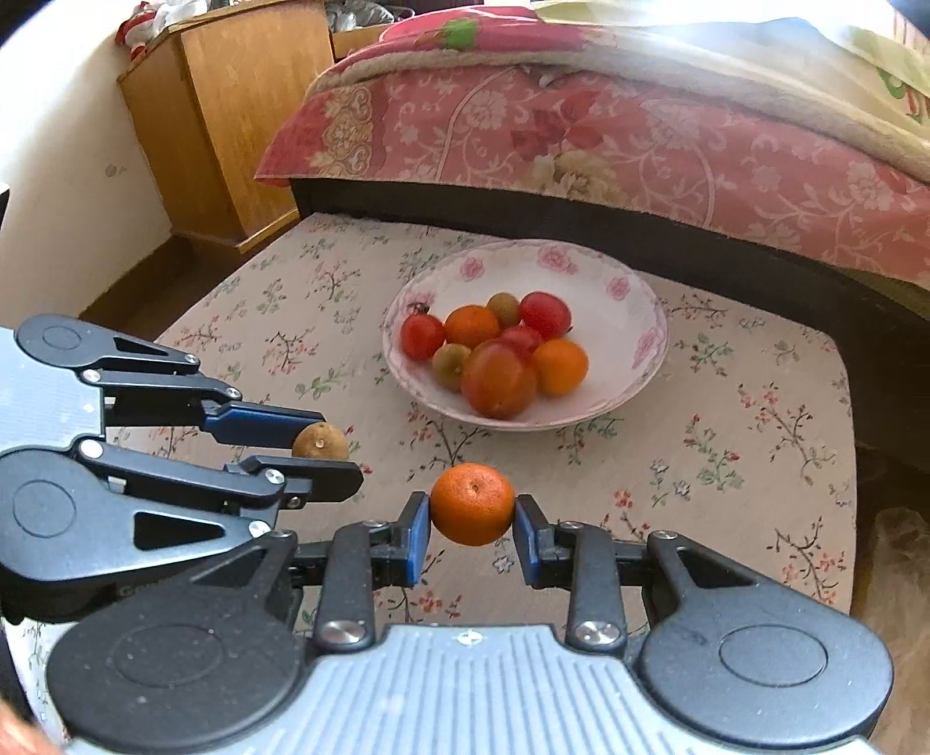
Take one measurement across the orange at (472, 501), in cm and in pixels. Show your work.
True span ≈ 2.7 cm
Edge pixels: (472, 463), (472, 545)
Span in the image = 545 - 463 = 82 px
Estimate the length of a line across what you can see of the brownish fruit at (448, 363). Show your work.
True span ≈ 2.6 cm
Edge pixels: (442, 387), (454, 343)
Span in the image = √((454 - 442)² + (387 - 343)²) = 46 px
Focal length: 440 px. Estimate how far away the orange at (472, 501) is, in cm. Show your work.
Distance from the camera = focal length · true span / span in the image = 440 · 2.7 / 82 = 14.5 cm
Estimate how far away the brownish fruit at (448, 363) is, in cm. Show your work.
Distance from the camera = focal length · true span / span in the image = 440 · 2.6 / 46 = 24.9 cm
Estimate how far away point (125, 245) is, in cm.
84.8
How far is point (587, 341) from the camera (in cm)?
28.3
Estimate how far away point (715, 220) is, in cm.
26.9
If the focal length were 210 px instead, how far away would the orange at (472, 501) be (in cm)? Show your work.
Distance from the camera = focal length · true span / span in the image = 210 · 2.7 / 82 = 6.9 cm
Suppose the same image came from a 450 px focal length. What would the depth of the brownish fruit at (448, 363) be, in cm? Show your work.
Distance from the camera = focal length · true span / span in the image = 450 · 2.6 / 46 = 25.4 cm
